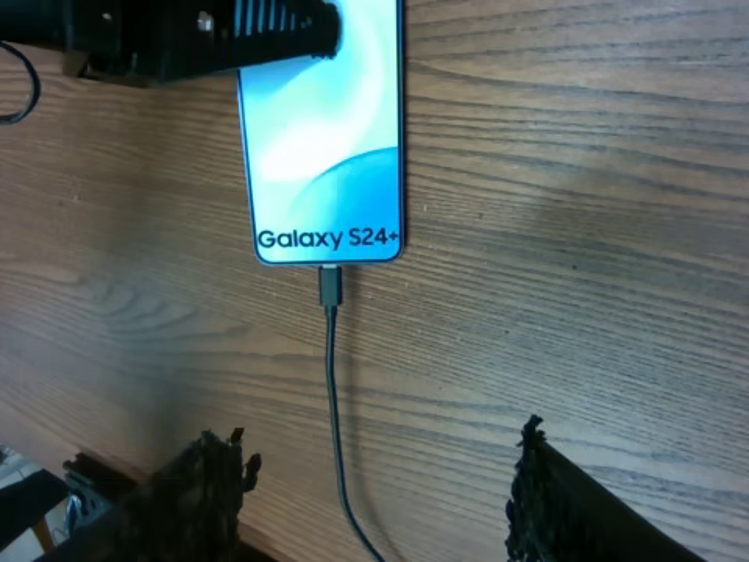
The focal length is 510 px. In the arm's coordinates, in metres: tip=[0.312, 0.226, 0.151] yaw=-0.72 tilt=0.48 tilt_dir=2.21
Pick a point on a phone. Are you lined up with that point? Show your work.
Phone: at (322, 111)
Where the gripper would land: (545, 253)
Offset right in the image ≈ -0.112 m
Offset up in the image ≈ 0.060 m
Image right, in the arm's axes = (cos(yaw), sin(yaw)) = (cos(-0.72), sin(-0.72)) = (0.752, -0.659)
Image up, in the arm's axes = (-sin(yaw), cos(yaw)) = (0.659, 0.752)
Move = offset right × image right + offset up × image up = -0.112 × (0.752, -0.659) + 0.060 × (0.659, 0.752) = (-0.045, 0.119) m
Goal = tip + move = (0.312, 0.226) + (-0.045, 0.119) = (0.267, 0.345) m
Length of the move = √((-0.045)² + 0.119²) = 0.127 m
Lined up (within 0.02 m)? 0.127 ≥ 0.02, so no
